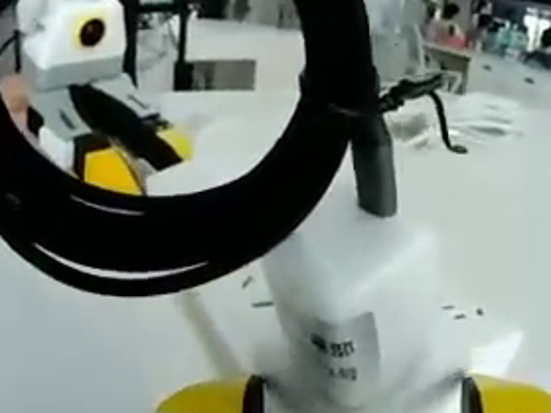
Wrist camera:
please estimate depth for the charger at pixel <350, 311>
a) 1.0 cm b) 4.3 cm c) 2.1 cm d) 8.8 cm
d) 8.8 cm

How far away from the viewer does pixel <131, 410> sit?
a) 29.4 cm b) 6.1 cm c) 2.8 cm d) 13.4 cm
d) 13.4 cm

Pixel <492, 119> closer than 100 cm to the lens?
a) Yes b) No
a) Yes

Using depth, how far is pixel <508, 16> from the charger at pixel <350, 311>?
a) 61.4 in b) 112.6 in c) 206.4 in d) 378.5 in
c) 206.4 in

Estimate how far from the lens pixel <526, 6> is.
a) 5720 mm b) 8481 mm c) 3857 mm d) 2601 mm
c) 3857 mm

